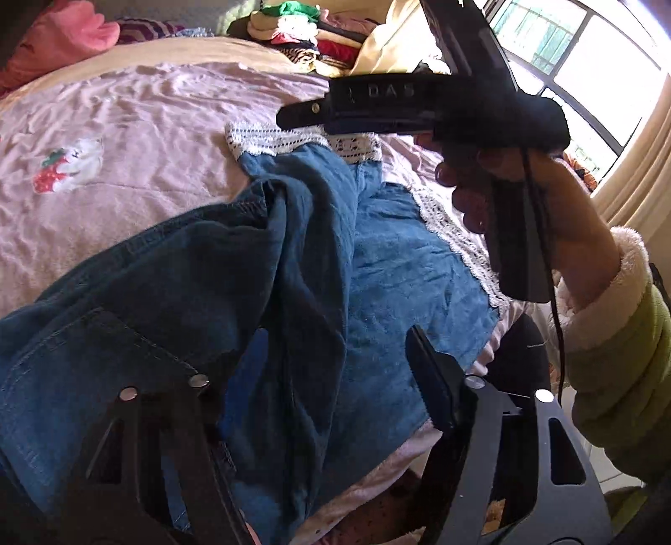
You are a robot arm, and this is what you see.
Please tell me the depth of point x=472, y=392 as seen from the camera. Use centimeters. Just the number. -> 6.6
Please tell me the depth of point x=366, y=156 as seen from the camera. Use centimeters. Just the number. -> 28.3
Does point x=364, y=78 appear closer to the camera than point x=365, y=176 in this picture? Yes or no? -> Yes.
How much extra depth does point x=184, y=94 have over point x=411, y=460 (centimeters)? Just the number. -> 12.1
